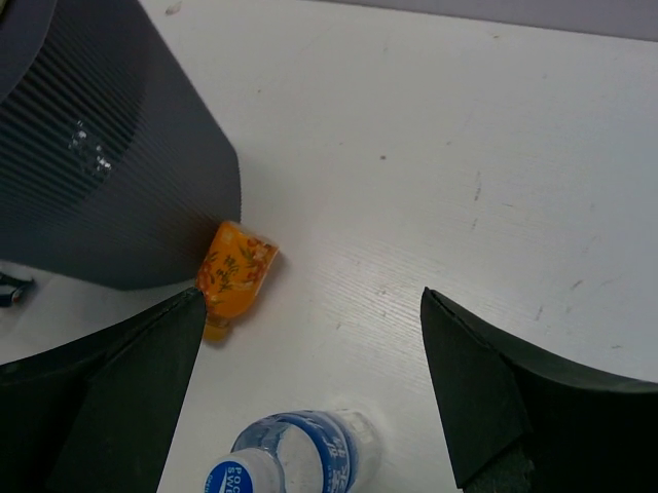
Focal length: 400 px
Horizontally, the orange bottle at (x=236, y=264) is offset from the gripper to the left.
The forward offset of the orange bottle at (x=236, y=264) from the gripper's fingertips along the approach axis is 15.2 centimetres.
